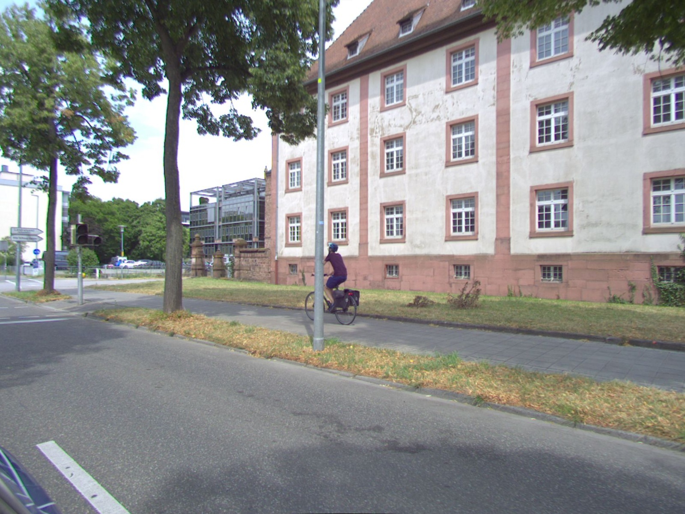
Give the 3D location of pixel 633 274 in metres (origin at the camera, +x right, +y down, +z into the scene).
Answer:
(9.99, 0.59, 14.47)

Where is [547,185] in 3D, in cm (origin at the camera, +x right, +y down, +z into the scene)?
(798, -269, 1642)

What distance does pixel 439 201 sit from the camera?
1959cm

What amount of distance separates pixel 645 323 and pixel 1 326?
14205 mm

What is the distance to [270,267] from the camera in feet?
91.1

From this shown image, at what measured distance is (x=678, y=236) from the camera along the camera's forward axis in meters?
13.7

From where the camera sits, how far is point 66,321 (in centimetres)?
1161

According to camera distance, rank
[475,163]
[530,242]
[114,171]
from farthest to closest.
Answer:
[114,171] > [475,163] > [530,242]

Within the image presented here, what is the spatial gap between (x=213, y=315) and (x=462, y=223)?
15.6m

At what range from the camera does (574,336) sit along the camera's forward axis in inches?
304

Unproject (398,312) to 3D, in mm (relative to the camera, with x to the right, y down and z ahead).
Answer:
(1401, 1343, 10556)

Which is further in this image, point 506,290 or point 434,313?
point 506,290

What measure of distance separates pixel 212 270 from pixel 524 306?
82.3 ft

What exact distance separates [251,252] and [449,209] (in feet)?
48.6

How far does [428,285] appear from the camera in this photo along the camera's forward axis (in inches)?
782

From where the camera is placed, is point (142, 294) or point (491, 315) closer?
point (491, 315)

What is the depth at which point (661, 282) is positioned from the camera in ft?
45.8

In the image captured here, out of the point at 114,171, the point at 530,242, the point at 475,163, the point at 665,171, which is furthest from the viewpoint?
the point at 114,171

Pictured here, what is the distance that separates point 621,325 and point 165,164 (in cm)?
1094

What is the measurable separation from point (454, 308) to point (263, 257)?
18429 mm

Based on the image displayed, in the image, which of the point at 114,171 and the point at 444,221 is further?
the point at 114,171

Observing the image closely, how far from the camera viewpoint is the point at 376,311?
11.1 m

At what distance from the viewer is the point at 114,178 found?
2147 cm
